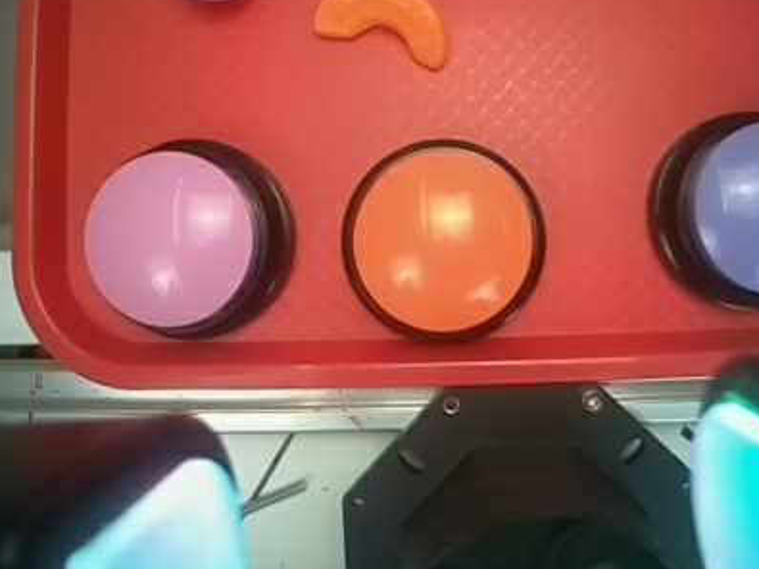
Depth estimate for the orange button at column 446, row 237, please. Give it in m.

Roughly 0.245 m

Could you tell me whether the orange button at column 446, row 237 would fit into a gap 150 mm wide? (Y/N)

Y

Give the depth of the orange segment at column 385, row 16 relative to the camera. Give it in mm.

Roughly 272 mm

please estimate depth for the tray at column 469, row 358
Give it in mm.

Roughly 269 mm

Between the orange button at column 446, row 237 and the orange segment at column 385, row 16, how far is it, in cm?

Roughly 10.2 cm

